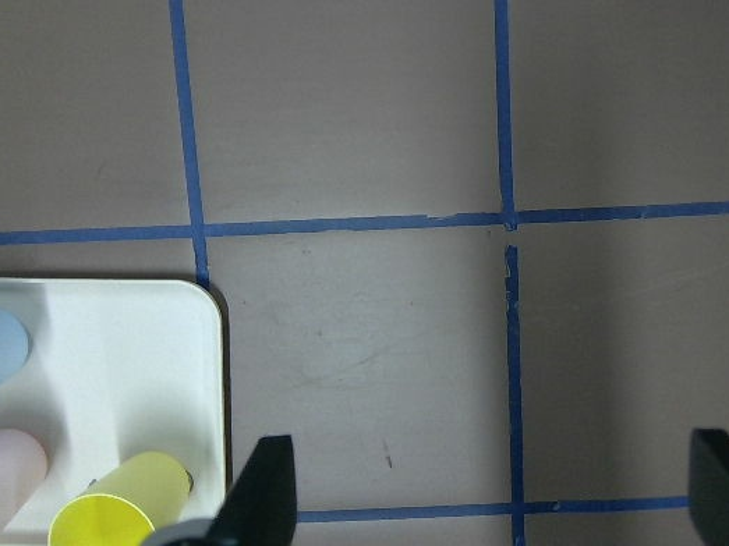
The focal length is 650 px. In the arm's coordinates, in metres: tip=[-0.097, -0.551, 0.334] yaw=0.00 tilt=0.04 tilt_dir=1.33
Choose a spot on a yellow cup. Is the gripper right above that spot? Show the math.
Yellow cup: pixel (138, 497)
Spot straight below the gripper: (454, 254)
Offset right in the image ≈ -0.224 m
Offset up in the image ≈ -0.157 m
Image right, in the arm's axes = (cos(yaw), sin(yaw)) = (cos(0.00), sin(0.00)) = (1.000, 0.000)
Image up, in the arm's axes = (-sin(yaw), cos(yaw)) = (0.000, 1.000)
Move = offset right × image right + offset up × image up = -0.224 × (1.000, 0.000) + (-0.157) × (0.000, 1.000) = (-0.224, -0.157) m
Goal = tip + move = (-0.097, -0.551) + (-0.224, -0.157) = (-0.321, -0.708) m
Length of the move = √((-0.224)² + (-0.157)²) = 0.274 m
Lined up (within 0.02 m)? 0.274 ≥ 0.02, so no
